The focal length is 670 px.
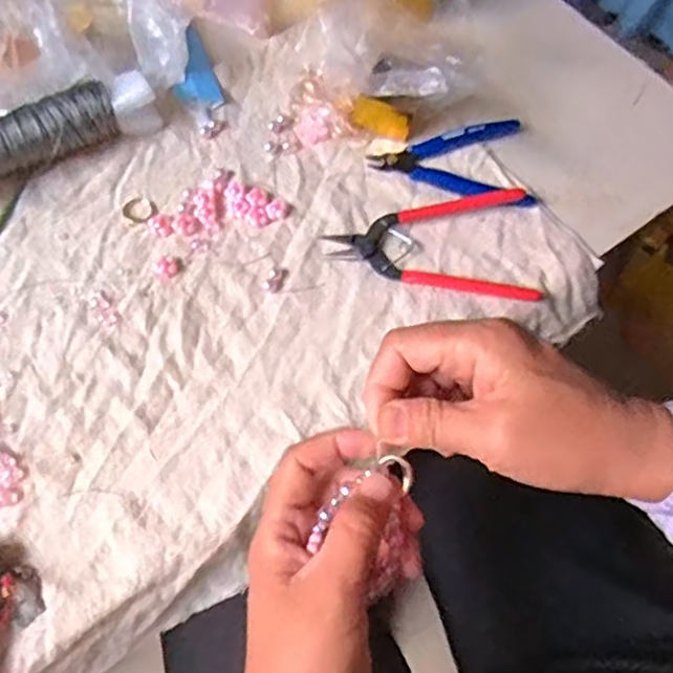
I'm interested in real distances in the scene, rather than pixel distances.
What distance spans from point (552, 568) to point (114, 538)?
27.3 centimetres

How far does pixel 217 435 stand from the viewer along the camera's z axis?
1.327 feet

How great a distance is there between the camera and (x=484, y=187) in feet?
1.601

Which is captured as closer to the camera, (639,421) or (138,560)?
(639,421)

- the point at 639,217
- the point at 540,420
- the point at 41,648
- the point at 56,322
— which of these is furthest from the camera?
the point at 639,217

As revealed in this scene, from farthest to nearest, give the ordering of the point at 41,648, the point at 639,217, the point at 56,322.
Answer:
1. the point at 639,217
2. the point at 56,322
3. the point at 41,648

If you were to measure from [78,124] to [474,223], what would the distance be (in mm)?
287

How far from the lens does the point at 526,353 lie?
293 millimetres

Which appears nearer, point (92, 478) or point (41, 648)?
point (41, 648)

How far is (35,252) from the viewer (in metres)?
0.455

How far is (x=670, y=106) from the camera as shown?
1.749ft

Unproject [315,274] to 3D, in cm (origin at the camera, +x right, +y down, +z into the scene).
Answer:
(-1.5, -4.3, 45.5)

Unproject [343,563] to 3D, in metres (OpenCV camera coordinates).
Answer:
(0.003, 0.095, 0.280)

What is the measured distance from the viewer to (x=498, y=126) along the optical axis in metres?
0.510

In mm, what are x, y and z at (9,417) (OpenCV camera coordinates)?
(-197, 49, 403)

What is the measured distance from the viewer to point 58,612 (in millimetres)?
358

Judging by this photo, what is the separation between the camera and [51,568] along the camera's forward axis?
1.208 feet

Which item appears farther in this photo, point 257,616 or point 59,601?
point 59,601

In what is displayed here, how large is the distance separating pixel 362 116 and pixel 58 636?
15.58 inches

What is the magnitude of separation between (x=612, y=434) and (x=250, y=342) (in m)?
0.232

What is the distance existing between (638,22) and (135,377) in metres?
1.107

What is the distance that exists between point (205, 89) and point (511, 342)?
1.133 feet

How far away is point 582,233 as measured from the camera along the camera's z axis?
481 mm
